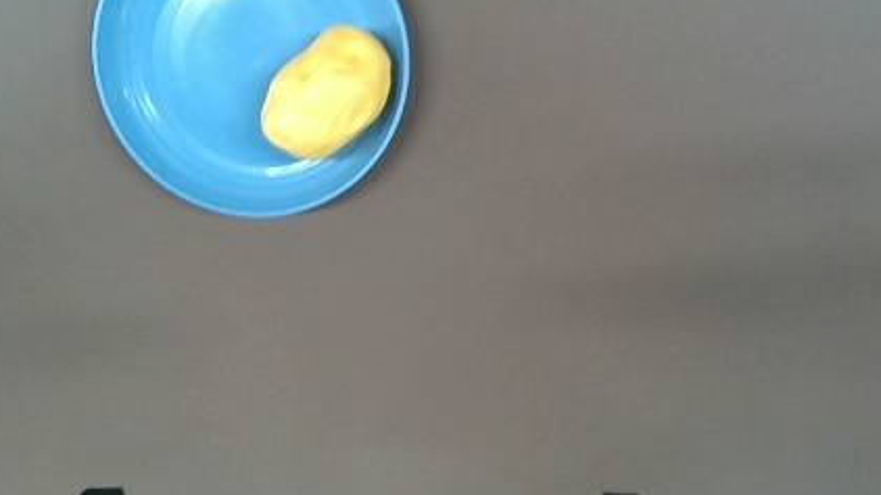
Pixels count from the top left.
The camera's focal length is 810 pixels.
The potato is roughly 6 cm across.
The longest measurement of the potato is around 9 cm.
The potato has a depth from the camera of 48 cm.
